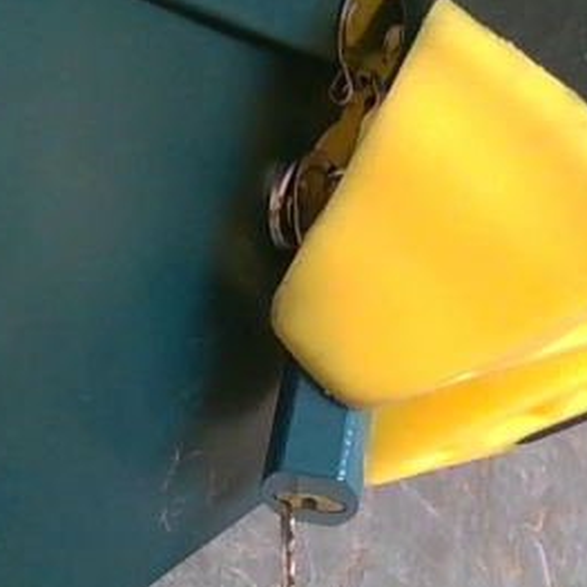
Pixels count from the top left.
Operator: At which pixel can you see the padlock, and how far away, in millimetres? It may not be in the frame, in which case answer "null".
Robot: (315, 467), 94 mm
